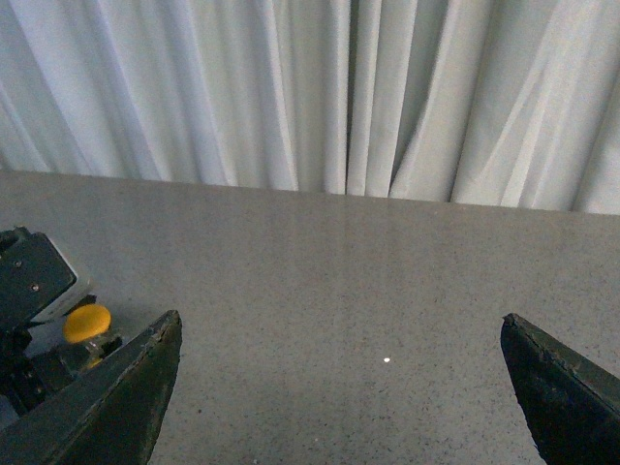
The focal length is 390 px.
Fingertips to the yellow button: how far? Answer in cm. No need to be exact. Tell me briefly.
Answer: Estimated at 31 cm.
